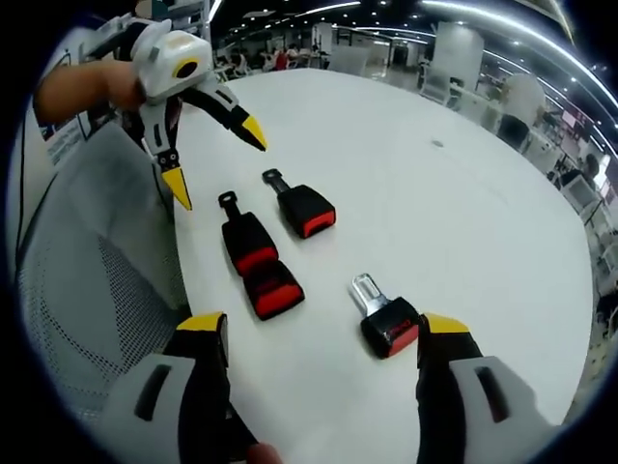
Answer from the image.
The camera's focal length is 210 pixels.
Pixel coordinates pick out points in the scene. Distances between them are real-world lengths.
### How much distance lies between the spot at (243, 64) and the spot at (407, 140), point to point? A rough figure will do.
331 cm

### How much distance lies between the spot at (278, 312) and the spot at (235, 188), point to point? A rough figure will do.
22 cm

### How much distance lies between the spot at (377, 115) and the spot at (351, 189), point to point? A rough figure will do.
35 cm

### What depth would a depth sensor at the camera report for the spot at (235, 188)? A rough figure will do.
32 cm

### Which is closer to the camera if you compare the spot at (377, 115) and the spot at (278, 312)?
the spot at (278, 312)

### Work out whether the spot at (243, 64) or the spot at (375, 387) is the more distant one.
the spot at (243, 64)

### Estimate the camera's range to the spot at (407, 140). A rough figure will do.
43 cm

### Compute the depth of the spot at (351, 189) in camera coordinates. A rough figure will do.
32 cm

